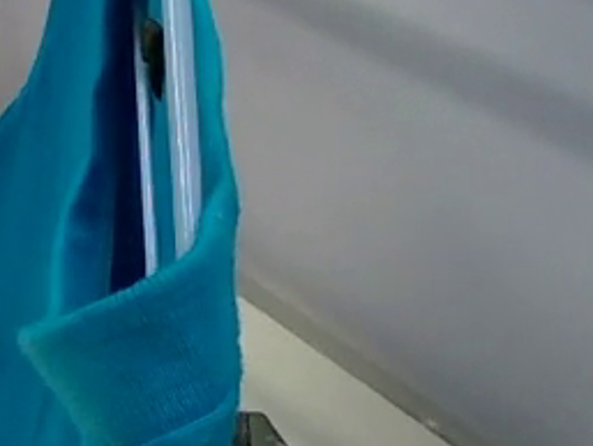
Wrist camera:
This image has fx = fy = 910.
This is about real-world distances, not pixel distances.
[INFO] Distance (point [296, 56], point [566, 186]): 22.7 cm
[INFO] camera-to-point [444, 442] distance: 74.5 cm
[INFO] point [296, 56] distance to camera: 71.3 cm
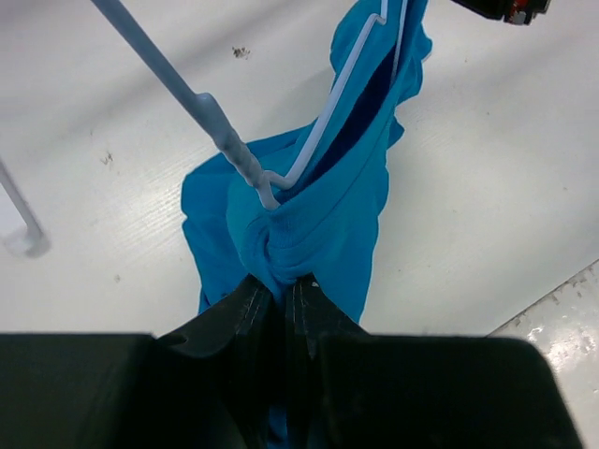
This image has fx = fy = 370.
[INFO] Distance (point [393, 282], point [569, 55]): 35.5 cm
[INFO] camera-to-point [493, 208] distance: 43.3 cm
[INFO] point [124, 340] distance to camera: 3.4 cm
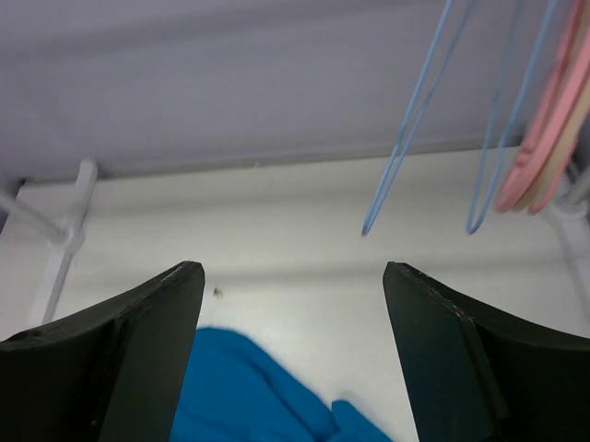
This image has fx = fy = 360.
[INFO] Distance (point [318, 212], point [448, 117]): 29.7 cm
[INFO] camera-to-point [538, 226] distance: 59.5 cm
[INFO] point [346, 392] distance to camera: 51.6 cm
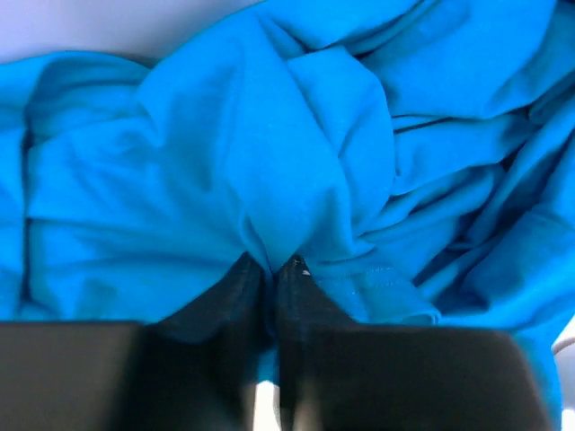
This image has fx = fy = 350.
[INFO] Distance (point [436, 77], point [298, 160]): 6.2 cm
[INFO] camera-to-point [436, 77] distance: 12.8 cm
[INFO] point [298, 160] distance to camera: 11.6 cm
